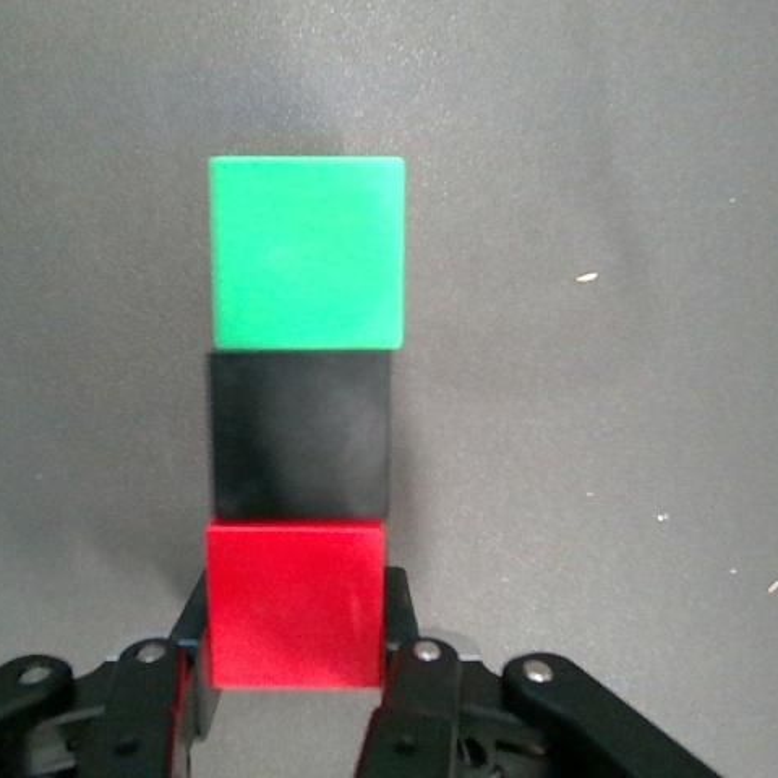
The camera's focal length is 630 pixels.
(1) Tell me how wide the red cube near [295, 600] is. [centimeters]
Solution: 3.6
(2) the black cube near [299, 430] how wide
[centimeters]
Solution: 3.7
(3) Depth of the black cube near [299, 430] from the viewer in centimeters?
Solution: 12.8
